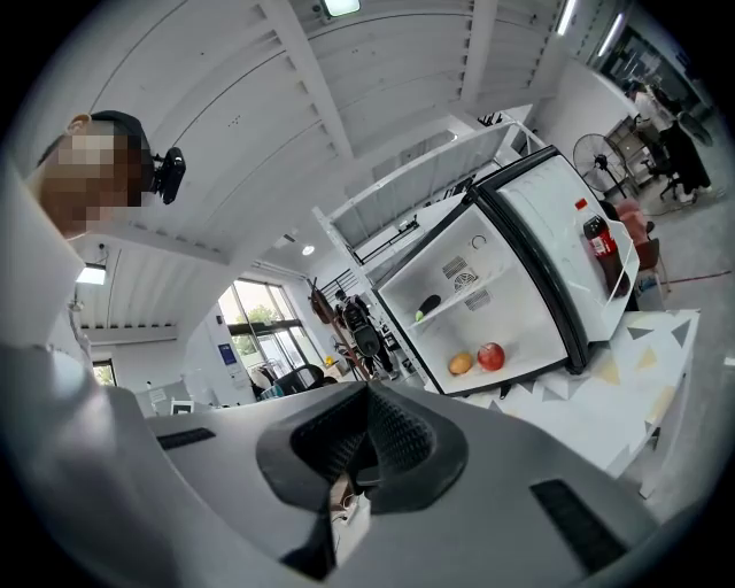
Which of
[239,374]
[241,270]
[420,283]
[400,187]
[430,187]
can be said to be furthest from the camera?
[239,374]

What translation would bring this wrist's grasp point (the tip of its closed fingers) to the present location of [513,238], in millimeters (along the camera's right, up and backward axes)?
(286, 163, -161)

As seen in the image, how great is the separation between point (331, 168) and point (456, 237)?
6.079 feet

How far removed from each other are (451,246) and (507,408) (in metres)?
0.52

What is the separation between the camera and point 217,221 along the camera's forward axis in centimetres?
139.5

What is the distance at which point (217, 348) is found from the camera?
269.6cm

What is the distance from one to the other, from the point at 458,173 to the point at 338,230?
1.30 metres

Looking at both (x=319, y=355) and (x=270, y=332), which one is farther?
(x=319, y=355)

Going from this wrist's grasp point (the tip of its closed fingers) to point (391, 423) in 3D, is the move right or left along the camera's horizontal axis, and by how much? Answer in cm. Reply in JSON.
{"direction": "right", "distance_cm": 1.9}

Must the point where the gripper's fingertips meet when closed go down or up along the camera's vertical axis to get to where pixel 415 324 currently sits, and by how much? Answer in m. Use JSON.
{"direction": "down", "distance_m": 0.037}

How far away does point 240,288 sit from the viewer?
14.546 ft

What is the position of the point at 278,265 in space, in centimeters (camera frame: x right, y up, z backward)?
(-316.5, 103.7, -565.0)

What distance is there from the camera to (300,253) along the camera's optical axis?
5.78 metres

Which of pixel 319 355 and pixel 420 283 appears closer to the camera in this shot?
pixel 420 283

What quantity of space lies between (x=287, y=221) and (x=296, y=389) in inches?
68.84

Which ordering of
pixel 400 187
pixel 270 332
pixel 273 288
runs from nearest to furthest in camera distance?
1. pixel 400 187
2. pixel 270 332
3. pixel 273 288

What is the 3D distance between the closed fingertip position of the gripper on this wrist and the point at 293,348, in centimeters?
591.5

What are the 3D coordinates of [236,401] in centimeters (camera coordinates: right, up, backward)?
(-241.6, -193.4, -241.1)

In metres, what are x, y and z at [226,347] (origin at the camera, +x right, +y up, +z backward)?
(-2.923, -1.074, -2.916)

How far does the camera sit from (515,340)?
473 mm

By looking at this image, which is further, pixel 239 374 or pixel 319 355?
pixel 319 355

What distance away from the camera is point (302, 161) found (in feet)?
4.78

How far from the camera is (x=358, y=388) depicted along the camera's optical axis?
0.10 m

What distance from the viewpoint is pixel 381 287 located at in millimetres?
562

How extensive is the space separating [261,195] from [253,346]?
3.71 metres

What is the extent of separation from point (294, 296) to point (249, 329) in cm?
263.3

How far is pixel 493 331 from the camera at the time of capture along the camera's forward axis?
542 mm
